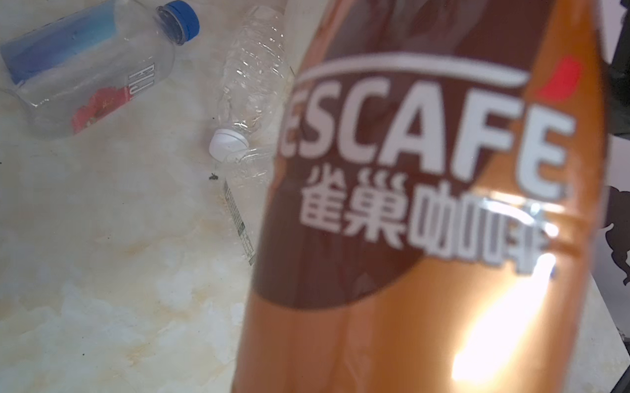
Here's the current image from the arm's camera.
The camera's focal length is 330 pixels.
Depth to point <41, 198>, please. Close to 0.266m.
Depth to point <37, 259>, please. Close to 0.251m.
Depth to point <48, 177>, please. Close to 0.273m.
Depth to point <102, 308>, please. Close to 0.253m.
Depth to point <73, 327>, please. Close to 0.243m.
Depth to point <66, 347>, please. Close to 0.238m.
Estimate the real-world distance between point <101, 355> and point <66, 347>. Close to 0.021m.
